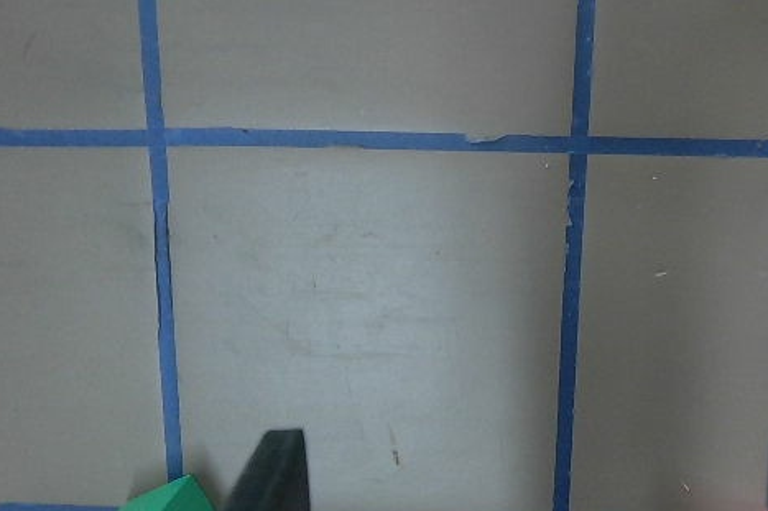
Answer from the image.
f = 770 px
distance left right from fingers to the block seen at (x=178, y=500), in cm? Leave out the unit. Use signs: + is right.
-19.8
Tell me how far into the scene the block seen at (x=178, y=500) sits, measured from the camera. Answer in cm. Leave out the unit.
45.6
